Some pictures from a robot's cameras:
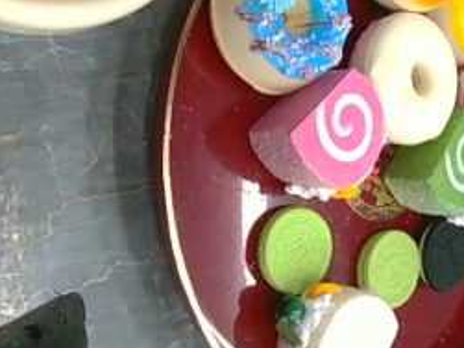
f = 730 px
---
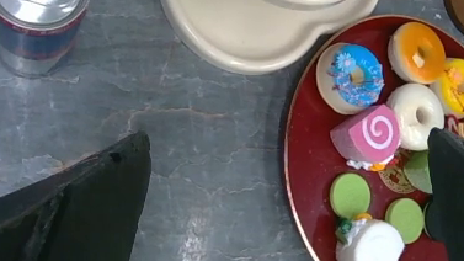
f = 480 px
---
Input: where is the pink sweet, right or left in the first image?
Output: right
